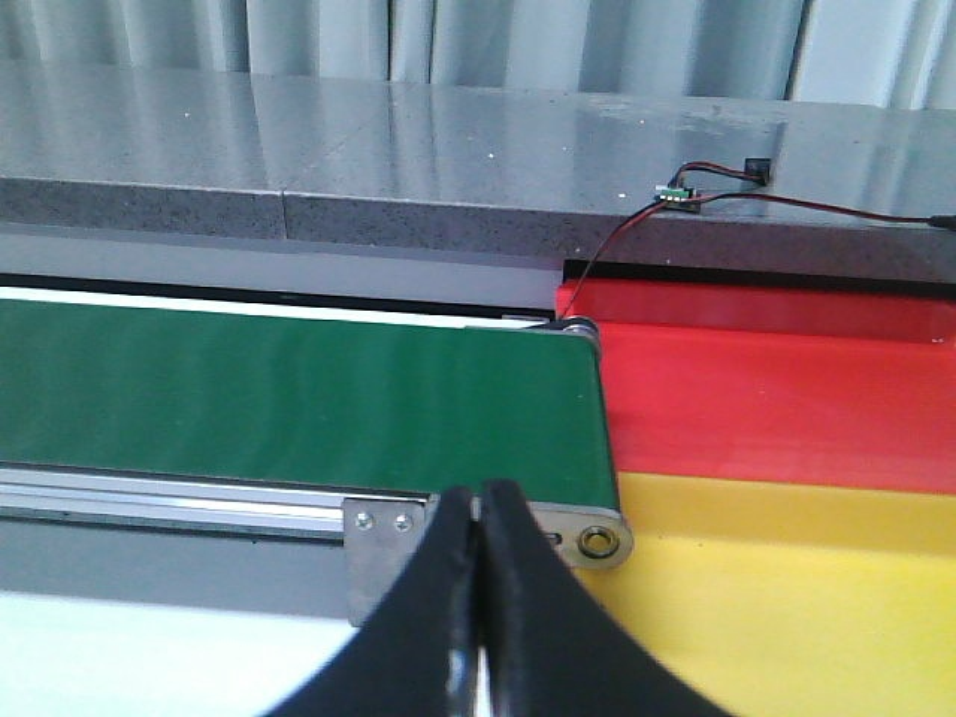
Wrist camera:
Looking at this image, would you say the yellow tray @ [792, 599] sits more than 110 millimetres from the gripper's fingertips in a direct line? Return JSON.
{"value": true}
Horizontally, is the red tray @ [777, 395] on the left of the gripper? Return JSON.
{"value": false}
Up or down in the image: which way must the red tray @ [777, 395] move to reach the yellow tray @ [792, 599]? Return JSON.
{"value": "down"}
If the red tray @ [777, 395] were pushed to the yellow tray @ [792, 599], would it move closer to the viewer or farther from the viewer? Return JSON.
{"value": "closer"}
